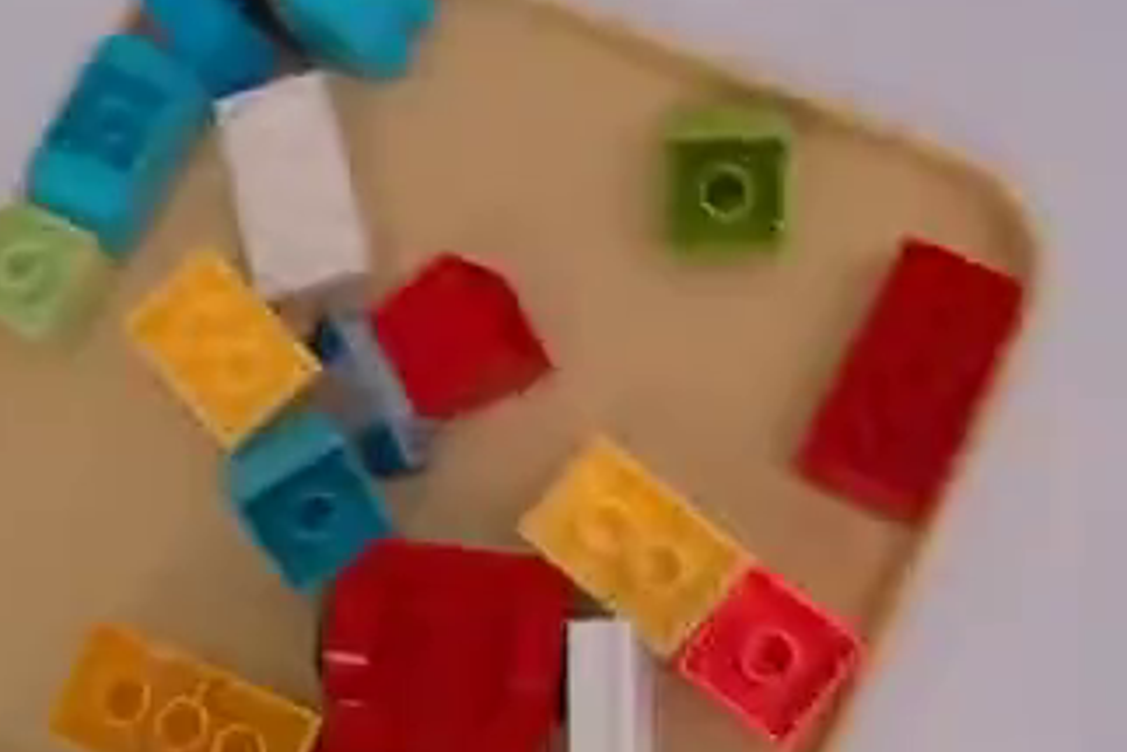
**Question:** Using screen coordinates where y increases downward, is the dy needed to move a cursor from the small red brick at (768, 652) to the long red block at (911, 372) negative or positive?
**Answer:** negative

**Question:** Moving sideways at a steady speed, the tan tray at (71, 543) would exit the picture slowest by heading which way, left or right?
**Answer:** right

